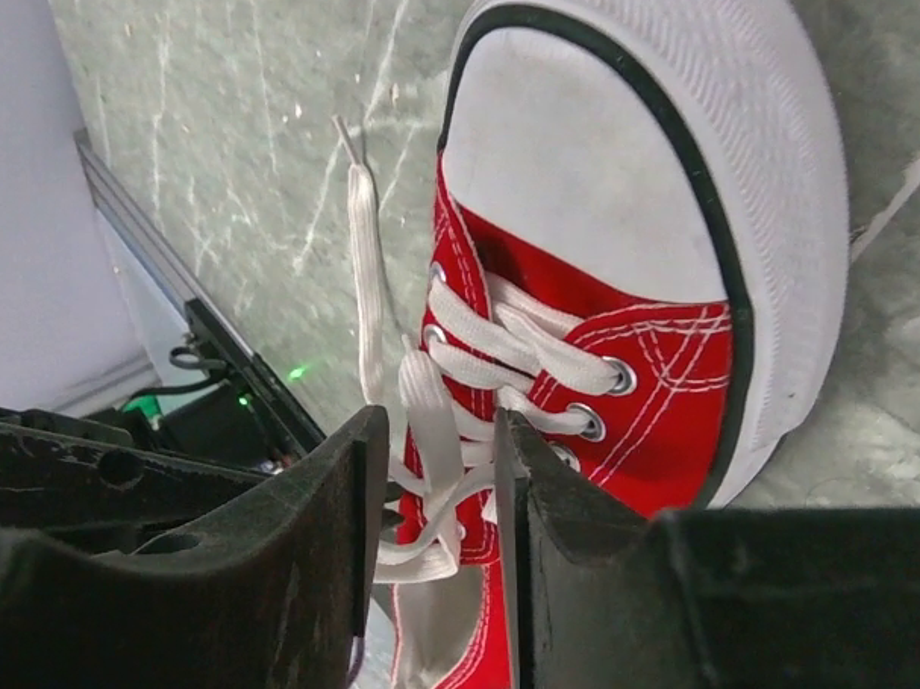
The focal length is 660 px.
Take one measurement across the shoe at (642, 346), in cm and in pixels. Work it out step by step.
Real size ≈ 8.6 cm
Edge pixels: (423, 321), (826, 368)
Size in the image = √((826 − 423)² + (368 − 321)²) = 406 px
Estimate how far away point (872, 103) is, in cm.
11.1
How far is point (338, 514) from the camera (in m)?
0.092
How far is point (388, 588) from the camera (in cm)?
44.5
